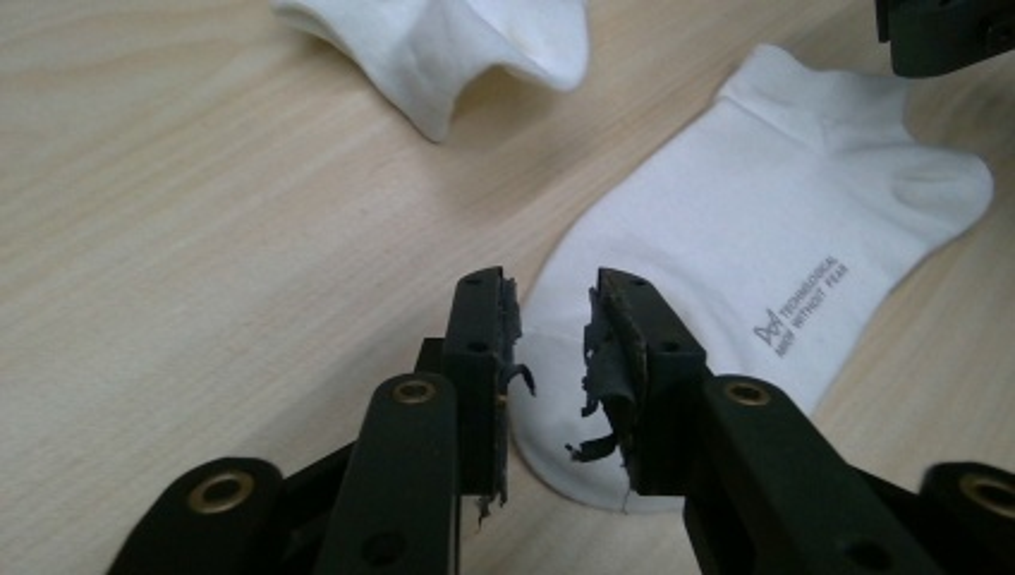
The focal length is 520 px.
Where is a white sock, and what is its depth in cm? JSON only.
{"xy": [783, 209], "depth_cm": 16.8}
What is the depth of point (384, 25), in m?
0.147
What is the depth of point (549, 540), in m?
0.115
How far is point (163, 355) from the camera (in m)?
0.115
